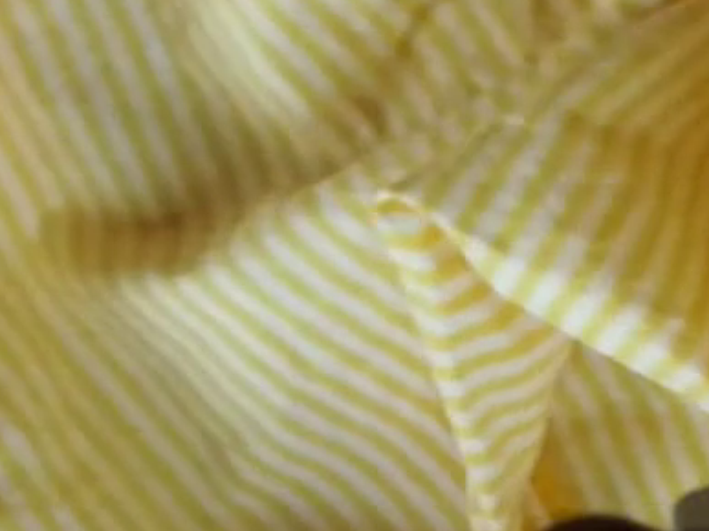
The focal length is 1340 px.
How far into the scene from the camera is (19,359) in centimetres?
31.6

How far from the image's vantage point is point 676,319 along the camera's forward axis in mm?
219

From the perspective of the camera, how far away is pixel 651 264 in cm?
22.1

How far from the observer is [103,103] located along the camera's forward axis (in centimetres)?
30.3

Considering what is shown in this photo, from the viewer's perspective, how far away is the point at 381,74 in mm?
273

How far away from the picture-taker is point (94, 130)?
0.305m

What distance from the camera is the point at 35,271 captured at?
314 millimetres

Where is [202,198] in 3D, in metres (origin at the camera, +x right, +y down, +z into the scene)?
(-0.032, -0.014, 0.301)

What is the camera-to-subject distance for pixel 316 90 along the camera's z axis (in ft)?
0.922

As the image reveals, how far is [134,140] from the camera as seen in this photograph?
30.3 centimetres
